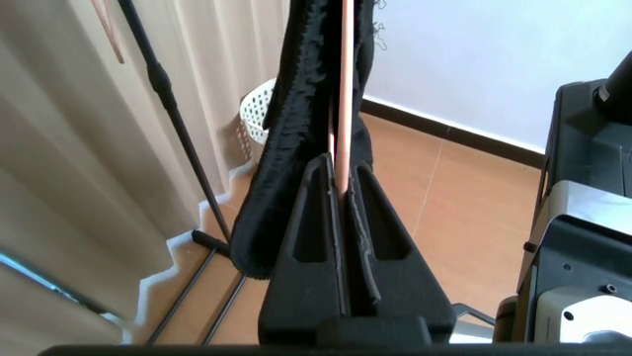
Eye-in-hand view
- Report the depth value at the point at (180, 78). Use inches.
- Maybe 35.6in.
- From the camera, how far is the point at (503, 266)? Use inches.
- 47.7in from the camera.
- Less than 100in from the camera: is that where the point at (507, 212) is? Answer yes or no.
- yes
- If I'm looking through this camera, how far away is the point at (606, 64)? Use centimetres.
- Approximately 109.4cm.
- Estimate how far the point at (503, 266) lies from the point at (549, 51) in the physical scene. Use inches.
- Somewhere around 31.7in.
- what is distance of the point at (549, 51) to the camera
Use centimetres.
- The camera is 115.7cm from the point at (549, 51).
